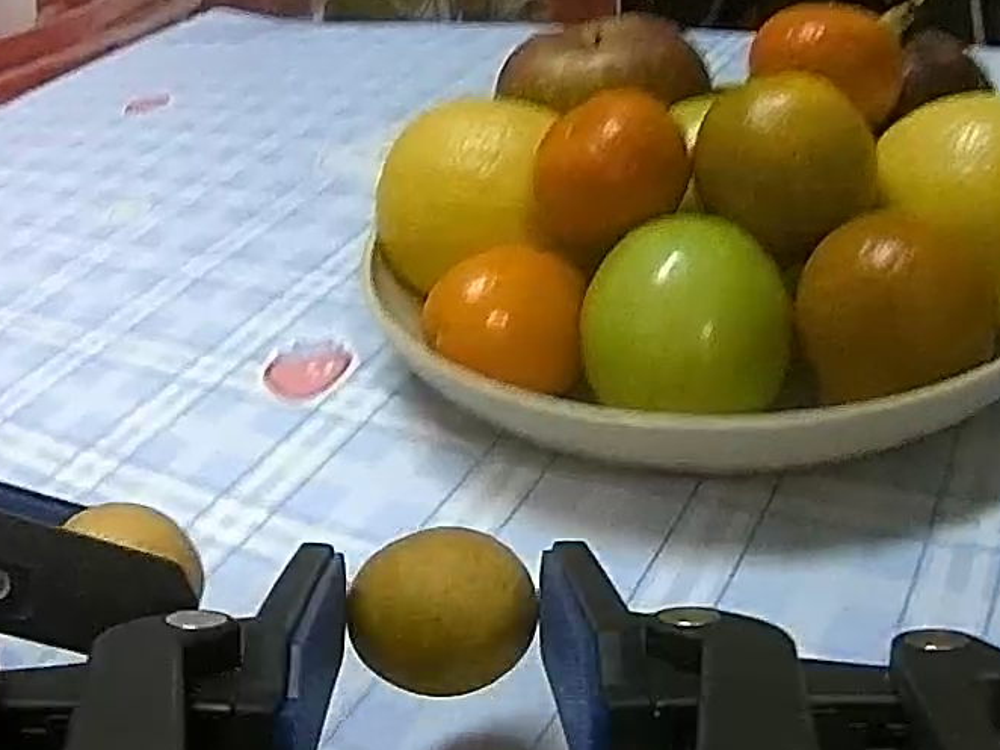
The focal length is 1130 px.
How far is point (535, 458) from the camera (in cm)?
24.8
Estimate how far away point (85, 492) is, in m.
0.266
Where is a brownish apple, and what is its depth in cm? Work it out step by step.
Pixel: (614, 53)
Edges: (502, 68), (699, 55)
Size in pixels = √((699 − 502)² + (68 − 55)²) = 197 px
Physical size ≈ 5.7 cm
Depth = focal length × physical size / size in pixels = 1130 × 5.7 / 197 = 32.7 cm
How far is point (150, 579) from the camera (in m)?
0.153
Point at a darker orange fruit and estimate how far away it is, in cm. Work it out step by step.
Pixel: (614, 162)
Edges: (537, 211), (679, 125)
Size in pixels = √((679 − 537)² + (211 − 125)²) = 166 px
Physical size ≈ 3.7 cm
Depth = focal length × physical size / size in pixels = 1130 × 3.7 / 166 = 25.2 cm
